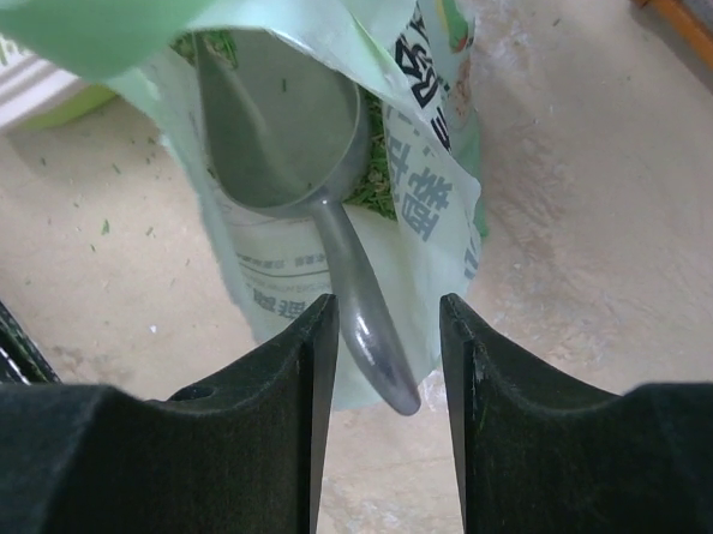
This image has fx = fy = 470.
1. If we only count the gripper's forward direction, how far is the metal scoop from the fingertips?
120mm
2. Test item: indicate whether the metal scoop is located left or right of the gripper.
left
